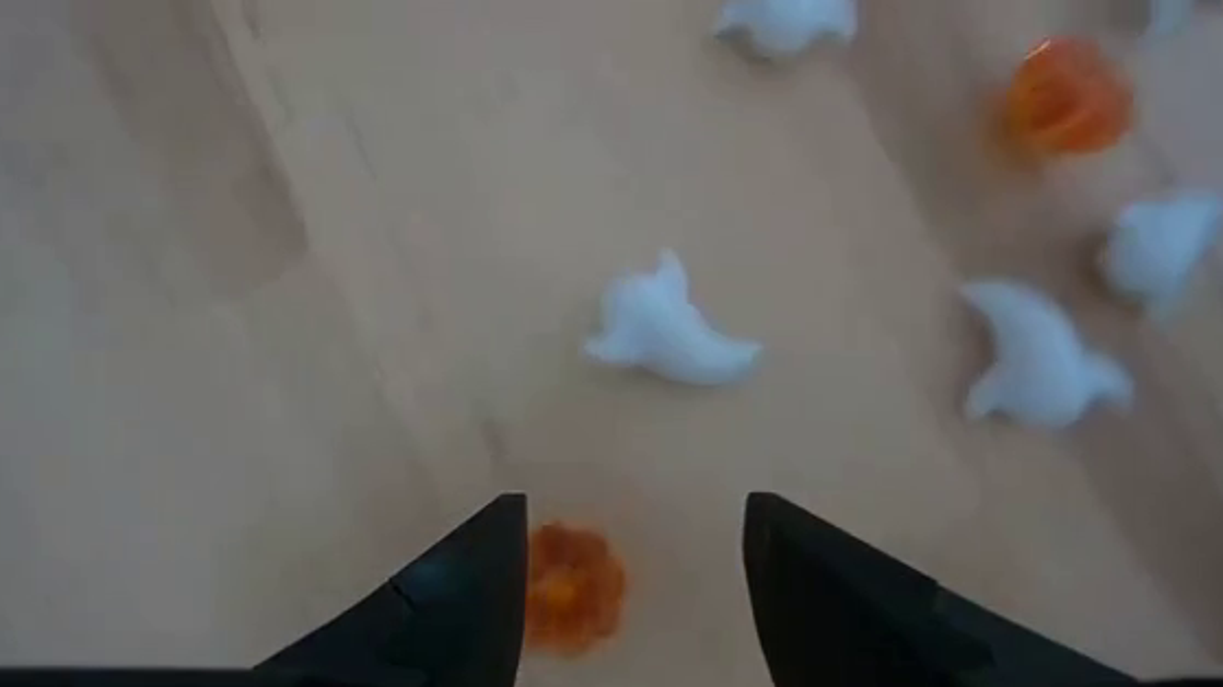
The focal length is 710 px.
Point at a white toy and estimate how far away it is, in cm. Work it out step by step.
Location: (659, 338)
Opposite edges: (612, 284), (704, 384)
Apparent span = sqrt((704 - 612)**2 + (384 - 284)**2) = 136 px
True span ~ 2.6 cm
Distance = focal length * true span / apparent span = 710 * 2.6 / 136 = 13.6 cm
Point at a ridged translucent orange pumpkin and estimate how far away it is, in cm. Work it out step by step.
Location: (1068, 95)
Opposite edges: (1007, 96), (1132, 96)
Apparent span = 1132 - 1007 = 125 px
True span ~ 2.6 cm
Distance = focal length * true span / apparent span = 710 * 2.6 / 125 = 14.8 cm
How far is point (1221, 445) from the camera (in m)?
0.146
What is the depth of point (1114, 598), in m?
0.142
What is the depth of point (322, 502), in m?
0.133
